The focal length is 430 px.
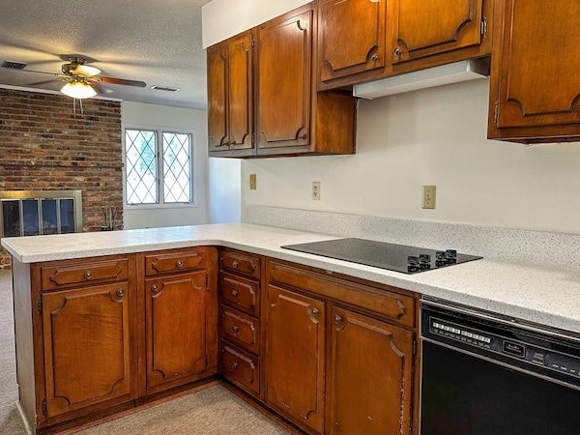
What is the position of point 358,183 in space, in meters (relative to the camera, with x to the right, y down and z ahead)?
(0.40, -0.20, 2.48)

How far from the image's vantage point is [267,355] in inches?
85.9

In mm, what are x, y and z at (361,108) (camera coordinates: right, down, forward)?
(407, -622, 2434)

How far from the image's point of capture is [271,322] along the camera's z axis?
2141mm

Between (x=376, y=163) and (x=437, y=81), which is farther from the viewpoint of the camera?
(x=376, y=163)

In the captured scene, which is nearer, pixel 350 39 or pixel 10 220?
pixel 350 39

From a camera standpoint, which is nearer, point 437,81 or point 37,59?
point 437,81

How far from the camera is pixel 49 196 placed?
599 centimetres

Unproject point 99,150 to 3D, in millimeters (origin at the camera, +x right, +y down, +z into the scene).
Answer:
(-2822, -994, 6358)

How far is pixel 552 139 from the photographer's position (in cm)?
161

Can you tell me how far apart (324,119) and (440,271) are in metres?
1.12

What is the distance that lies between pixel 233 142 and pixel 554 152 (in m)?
1.89

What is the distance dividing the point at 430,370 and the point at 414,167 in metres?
1.10

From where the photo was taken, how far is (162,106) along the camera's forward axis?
281 inches

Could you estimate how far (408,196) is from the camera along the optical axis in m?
2.22

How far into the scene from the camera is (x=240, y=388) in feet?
8.00

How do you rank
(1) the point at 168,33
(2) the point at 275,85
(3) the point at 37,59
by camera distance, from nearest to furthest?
1. (2) the point at 275,85
2. (1) the point at 168,33
3. (3) the point at 37,59

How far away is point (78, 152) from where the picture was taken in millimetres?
6194

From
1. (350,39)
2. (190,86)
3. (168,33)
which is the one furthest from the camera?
(190,86)

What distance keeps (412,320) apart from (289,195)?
1.64 meters

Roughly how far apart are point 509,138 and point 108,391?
2.18 meters

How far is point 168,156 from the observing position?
7.34 m

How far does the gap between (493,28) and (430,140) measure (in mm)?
668
